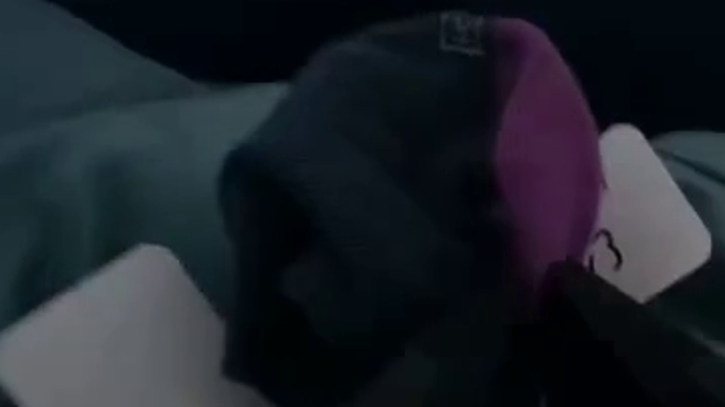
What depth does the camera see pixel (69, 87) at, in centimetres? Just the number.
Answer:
13.7
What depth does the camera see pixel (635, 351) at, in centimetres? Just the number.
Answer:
6.9
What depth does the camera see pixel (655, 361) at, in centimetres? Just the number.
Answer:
6.6
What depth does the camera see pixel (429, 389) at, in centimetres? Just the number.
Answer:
6.4
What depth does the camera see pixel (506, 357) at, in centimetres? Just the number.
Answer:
7.6
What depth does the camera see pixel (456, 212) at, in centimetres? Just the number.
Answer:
9.4
